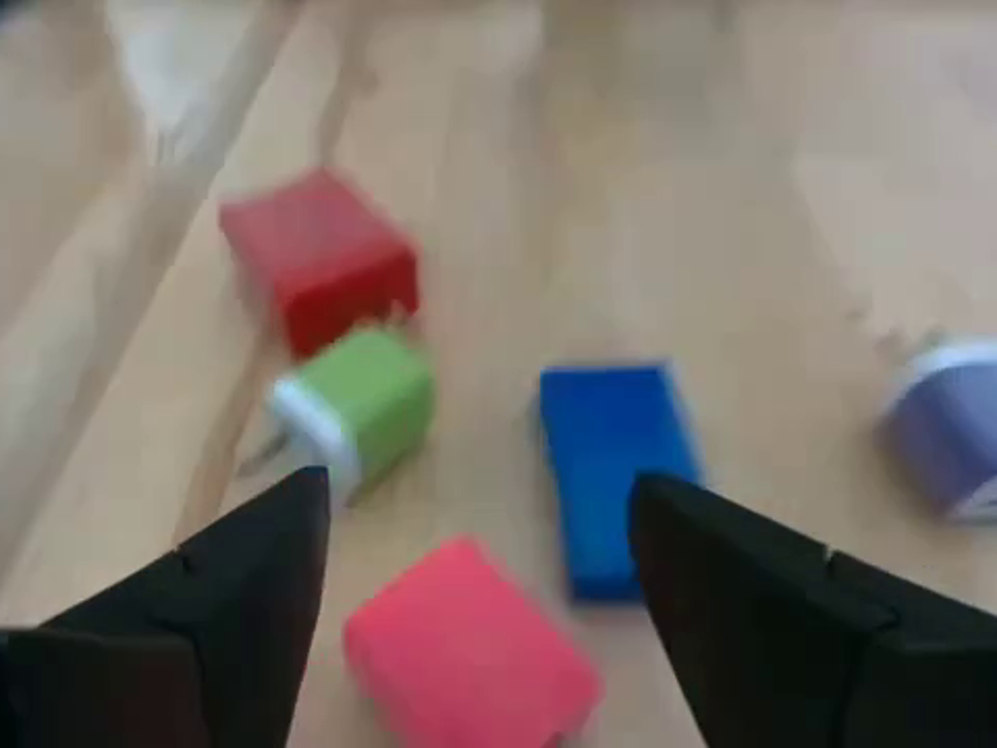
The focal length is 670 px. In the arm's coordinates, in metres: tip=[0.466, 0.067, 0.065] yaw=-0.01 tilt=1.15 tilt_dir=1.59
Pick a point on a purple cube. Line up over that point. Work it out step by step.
Purple cube: pixel (983, 424)
Where the gripper would land: (473, 581)
Error right in the image ≈ 0.121 m
Error up in the image ≈ 0.037 m
Image right, in the arm's axes = (cos(yaw), sin(yaw)) = (cos(-0.01), sin(-0.01)) = (1.000, -0.010)
Image up, in the arm's axes = (-sin(yaw), cos(yaw)) = (0.010, 1.000)
Move = error right × image right + error up × image up = 0.121 × (1.000, -0.010) + 0.037 × (0.010, 1.000) = (0.121, 0.036) m
New position = tip + move = (0.466, 0.067) + (0.121, 0.036) = (0.587, 0.103) m
Distance to move = √(0.121² + 0.036²) = 0.126 m
Lined up already (within 0.02 m)? 0.126 ≥ 0.02, so no
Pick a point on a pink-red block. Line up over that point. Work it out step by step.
Pink-red block: pixel (470, 655)
Where the gripper would land: (473, 581)
Error right in the image ≈ -0.001 m
Error up in the image ≈ -0.014 m
Image right, in the arm's axes = (cos(yaw), sin(yaw)) = (cos(-0.01), sin(-0.01)) = (1.000, -0.010)
Image up, in the arm's axes = (-sin(yaw), cos(yaw)) = (0.010, 1.000)
Move = error right × image right + error up × image up = -0.001 × (1.000, -0.010) + (-0.014) × (0.010, 1.000) = (-0.001, -0.014) m
New position = tip + move = (0.466, 0.067) + (-0.001, -0.014) = (0.465, 0.053) m
Distance to move = √((-0.001)² + (-0.014)²) = 0.014 m
Lined up already (within 0.02 m)? 0.014 < 0.02, so yes
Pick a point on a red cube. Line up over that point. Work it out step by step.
Red cube: pixel (318, 258)
Where the gripper would land: (473, 581)
Error right in the image ≈ -0.039 m
Error up in the image ≈ 0.104 m
Image right, in the arm's axes = (cos(yaw), sin(yaw)) = (cos(-0.01), sin(-0.01)) = (1.000, -0.010)
Image up, in the arm's axes = (-sin(yaw), cos(yaw)) = (0.010, 1.000)
Move = error right × image right + error up × image up = -0.039 × (1.000, -0.010) + 0.104 × (0.010, 1.000) = (-0.038, 0.104) m
New position = tip + move = (0.466, 0.067) + (-0.038, 0.104) = (0.428, 0.171) m
Distance to move = √((-0.038)² + 0.104²) = 0.111 m
Lined up already (within 0.02 m)? 0.111 ≥ 0.02, so no
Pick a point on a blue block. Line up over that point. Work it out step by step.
Blue block: pixel (615, 476)
Where the gripper would land: (473, 581)
Error right in the image ≈ 0.037 m
Error up in the image ≈ 0.033 m
Image right, in the arm's axes = (cos(yaw), sin(yaw)) = (cos(-0.01), sin(-0.01)) = (1.000, -0.010)
Image up, in the arm's axes = (-sin(yaw), cos(yaw)) = (0.010, 1.000)
Move = error right × image right + error up × image up = 0.037 × (1.000, -0.010) + 0.033 × (0.010, 1.000) = (0.037, 0.033) m
New position = tip + move = (0.466, 0.067) + (0.037, 0.033) = (0.503, 0.100) m
Distance to move = √(0.037² + 0.033²) = 0.050 m
Lined up already (within 0.02 m)? 0.050 ≥ 0.02, so no
